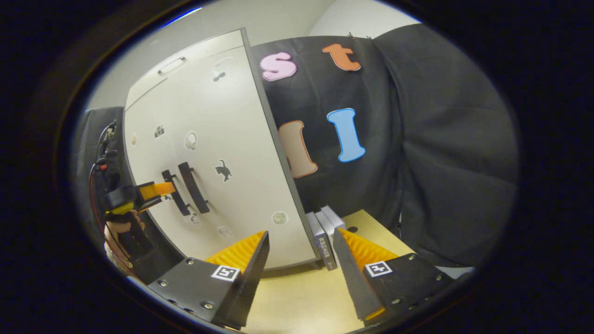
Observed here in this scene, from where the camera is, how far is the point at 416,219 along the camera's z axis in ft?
2.01

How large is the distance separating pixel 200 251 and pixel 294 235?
1.147ft

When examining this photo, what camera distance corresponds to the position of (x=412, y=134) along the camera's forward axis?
554 millimetres

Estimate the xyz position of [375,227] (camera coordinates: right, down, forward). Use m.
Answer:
(0.372, 0.306, 0.595)

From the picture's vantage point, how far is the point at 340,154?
686 mm

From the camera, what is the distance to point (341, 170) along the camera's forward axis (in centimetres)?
71.2

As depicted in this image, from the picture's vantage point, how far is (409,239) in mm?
653

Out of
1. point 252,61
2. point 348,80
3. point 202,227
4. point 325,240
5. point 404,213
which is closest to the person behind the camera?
point 252,61

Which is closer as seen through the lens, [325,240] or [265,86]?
[325,240]

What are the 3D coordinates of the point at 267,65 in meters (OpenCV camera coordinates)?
(-0.161, -0.645, 0.597)

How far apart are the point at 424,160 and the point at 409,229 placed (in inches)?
19.81

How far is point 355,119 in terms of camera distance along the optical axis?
63.4 cm

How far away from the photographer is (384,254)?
8.1 centimetres

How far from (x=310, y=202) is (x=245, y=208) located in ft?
1.56

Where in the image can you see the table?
[297,297]

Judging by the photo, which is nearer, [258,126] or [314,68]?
[258,126]

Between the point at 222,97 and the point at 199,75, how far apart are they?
0.410ft

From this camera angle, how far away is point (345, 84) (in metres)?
0.60
